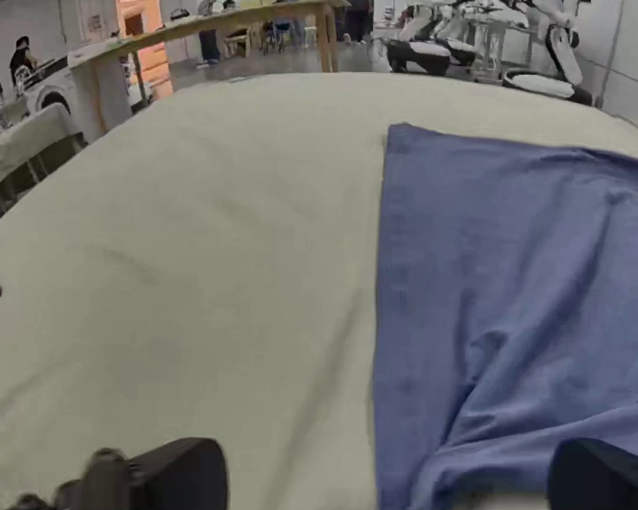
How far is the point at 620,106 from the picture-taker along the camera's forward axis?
1.980 meters

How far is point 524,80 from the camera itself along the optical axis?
191.4cm

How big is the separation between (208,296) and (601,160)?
21.70 inches

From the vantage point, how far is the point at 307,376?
0.181m

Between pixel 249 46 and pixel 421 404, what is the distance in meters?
6.729

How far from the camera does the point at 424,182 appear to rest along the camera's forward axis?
331mm

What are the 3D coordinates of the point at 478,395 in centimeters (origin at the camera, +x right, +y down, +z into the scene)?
(8.4, 7.6, 15.1)

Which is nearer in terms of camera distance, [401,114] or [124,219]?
[124,219]

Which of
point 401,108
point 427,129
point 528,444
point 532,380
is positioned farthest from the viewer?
point 401,108

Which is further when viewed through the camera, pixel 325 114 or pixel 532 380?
pixel 325 114

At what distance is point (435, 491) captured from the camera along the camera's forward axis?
0.117 metres

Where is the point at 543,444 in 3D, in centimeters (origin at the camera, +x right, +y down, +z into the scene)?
(11.2, 9.7, 12.0)

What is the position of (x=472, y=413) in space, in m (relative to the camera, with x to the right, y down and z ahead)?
(0.078, 0.083, 0.144)

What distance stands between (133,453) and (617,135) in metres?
1.022

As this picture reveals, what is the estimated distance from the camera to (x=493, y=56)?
333.7 cm

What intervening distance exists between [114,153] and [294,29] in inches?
244.00

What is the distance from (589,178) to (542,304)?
0.289 m

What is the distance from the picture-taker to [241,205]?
13.26 inches

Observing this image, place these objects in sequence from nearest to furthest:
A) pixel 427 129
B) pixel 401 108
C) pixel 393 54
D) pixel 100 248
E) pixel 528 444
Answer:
pixel 528 444 < pixel 100 248 < pixel 427 129 < pixel 401 108 < pixel 393 54

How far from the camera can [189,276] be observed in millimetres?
262

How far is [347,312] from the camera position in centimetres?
21.3

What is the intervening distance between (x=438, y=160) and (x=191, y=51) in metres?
6.991
